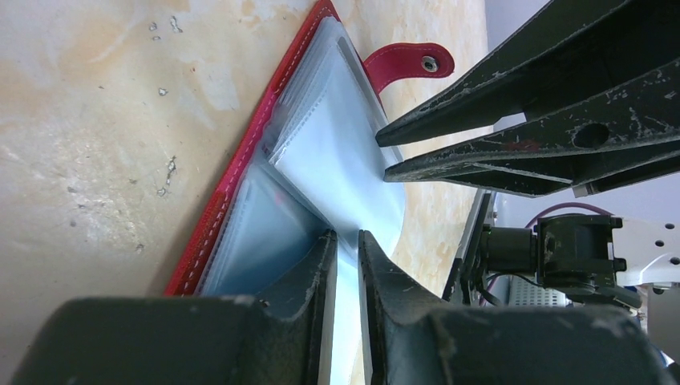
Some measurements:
From the lens, the surface at x=218, y=79 is about 105 millimetres away.
Ranking the surface at x=149, y=106 and the surface at x=543, y=114 by depth, the farther comes out as the surface at x=543, y=114.
Checking the surface at x=650, y=228 against the surface at x=289, y=366, the farther from the camera turns out to be the surface at x=650, y=228.
Taking depth into account, the surface at x=218, y=79 and the surface at x=492, y=189 are 129 millimetres apart.
As far as I can tell, the surface at x=37, y=67 is 67 millimetres from the camera.
In this image, the depth of the surface at x=492, y=189 is roughly 165 millimetres.
The surface at x=543, y=114 lies at a distance from the surface at x=289, y=366 of about 141 millimetres.
